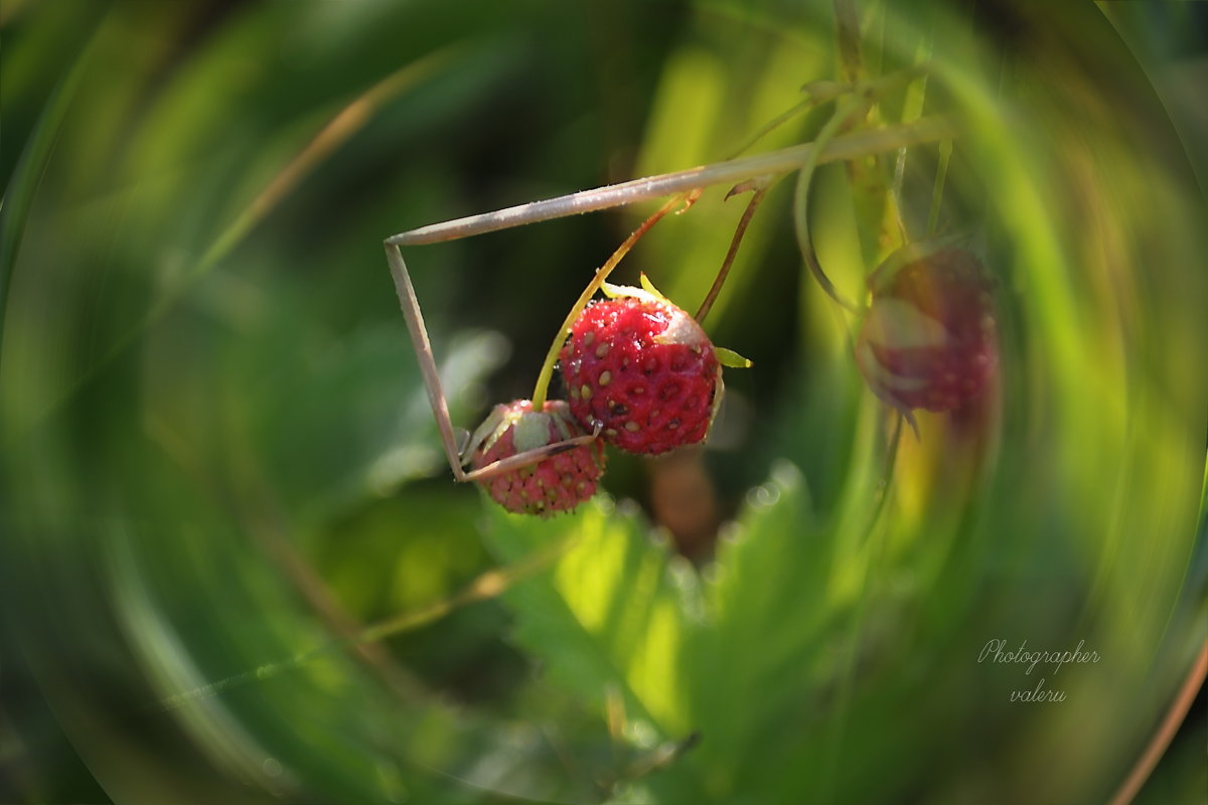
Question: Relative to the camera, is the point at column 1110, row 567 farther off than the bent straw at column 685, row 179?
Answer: Yep.

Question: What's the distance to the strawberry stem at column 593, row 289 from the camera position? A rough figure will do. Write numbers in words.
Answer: Eleven centimetres.

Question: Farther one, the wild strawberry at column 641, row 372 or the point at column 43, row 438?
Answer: The point at column 43, row 438.

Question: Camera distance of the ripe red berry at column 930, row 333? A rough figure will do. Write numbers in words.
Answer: Eleven centimetres.

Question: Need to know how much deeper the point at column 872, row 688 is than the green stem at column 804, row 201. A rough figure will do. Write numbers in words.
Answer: Four centimetres.

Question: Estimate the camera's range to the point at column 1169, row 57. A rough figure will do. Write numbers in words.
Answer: Twelve centimetres.

